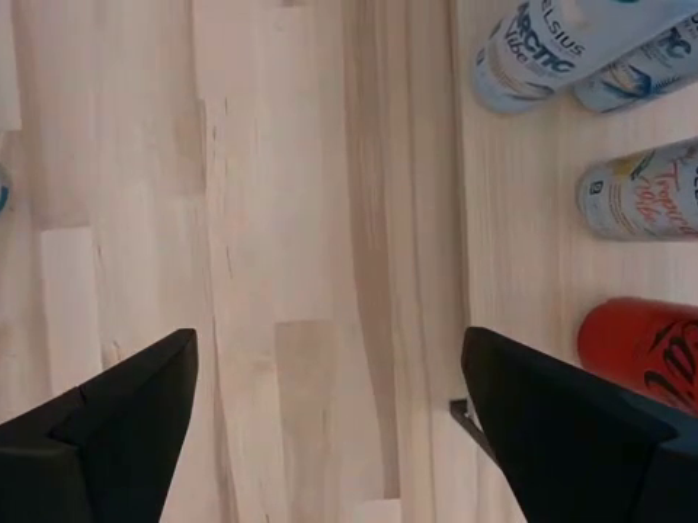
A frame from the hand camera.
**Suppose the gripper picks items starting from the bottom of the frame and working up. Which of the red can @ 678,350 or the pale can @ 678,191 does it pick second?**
the pale can

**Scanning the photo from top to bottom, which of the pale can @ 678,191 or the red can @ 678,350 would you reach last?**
the red can

